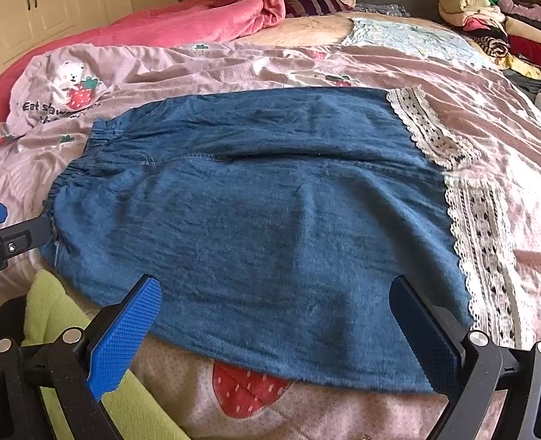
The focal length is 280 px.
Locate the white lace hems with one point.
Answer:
[482,239]

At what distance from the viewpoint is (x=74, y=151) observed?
14.50 inches

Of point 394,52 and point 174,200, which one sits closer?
point 174,200

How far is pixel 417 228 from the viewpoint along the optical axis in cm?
21.0

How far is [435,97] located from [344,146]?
9.31 inches

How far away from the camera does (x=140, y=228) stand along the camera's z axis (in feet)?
0.78

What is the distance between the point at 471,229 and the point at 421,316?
0.606 feet

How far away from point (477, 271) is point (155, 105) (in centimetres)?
46.4

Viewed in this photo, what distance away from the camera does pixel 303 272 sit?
196 mm

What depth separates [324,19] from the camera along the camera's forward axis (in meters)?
1.08

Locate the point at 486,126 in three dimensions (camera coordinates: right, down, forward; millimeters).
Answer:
(314, -129, 301)

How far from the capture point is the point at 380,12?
127.5 cm

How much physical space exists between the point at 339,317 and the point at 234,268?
0.08 meters

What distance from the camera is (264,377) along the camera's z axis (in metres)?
0.17

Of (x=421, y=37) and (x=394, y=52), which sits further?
(x=421, y=37)

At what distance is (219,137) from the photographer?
33.1 cm

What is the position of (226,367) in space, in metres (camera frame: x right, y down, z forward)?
(-0.030, 0.102, 0.173)

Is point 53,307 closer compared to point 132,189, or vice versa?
point 53,307
